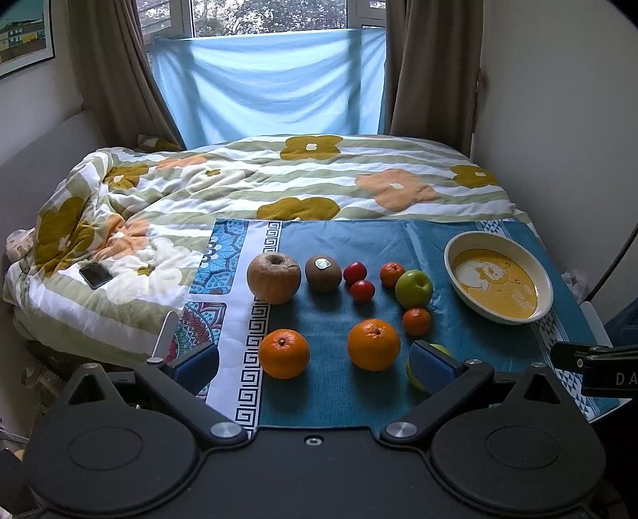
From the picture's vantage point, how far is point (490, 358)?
32.9 centimetres

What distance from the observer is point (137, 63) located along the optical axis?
1.064 meters

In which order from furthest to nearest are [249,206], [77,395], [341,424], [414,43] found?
[414,43] > [249,206] > [341,424] > [77,395]

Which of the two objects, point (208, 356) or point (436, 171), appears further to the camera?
point (436, 171)

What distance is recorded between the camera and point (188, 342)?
0.363 metres

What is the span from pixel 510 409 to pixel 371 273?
391 mm

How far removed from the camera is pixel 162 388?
0.077 meters

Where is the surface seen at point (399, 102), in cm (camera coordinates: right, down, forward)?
(44.6, -91.5, 132.4)

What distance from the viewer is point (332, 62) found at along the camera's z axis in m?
1.310

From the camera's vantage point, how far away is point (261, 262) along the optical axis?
0.379m

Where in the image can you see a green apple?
(441, 351)

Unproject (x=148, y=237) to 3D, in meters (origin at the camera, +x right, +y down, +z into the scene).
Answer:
(-0.546, -0.129, 0.867)

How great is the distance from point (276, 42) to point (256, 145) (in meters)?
0.637

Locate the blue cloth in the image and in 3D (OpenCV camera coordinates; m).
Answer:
(359, 239), at (0.078, -0.063, 0.506)

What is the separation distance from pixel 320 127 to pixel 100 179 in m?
1.205

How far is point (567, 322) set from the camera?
0.350 meters

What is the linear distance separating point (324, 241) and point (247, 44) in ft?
4.637

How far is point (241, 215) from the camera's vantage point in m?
0.911
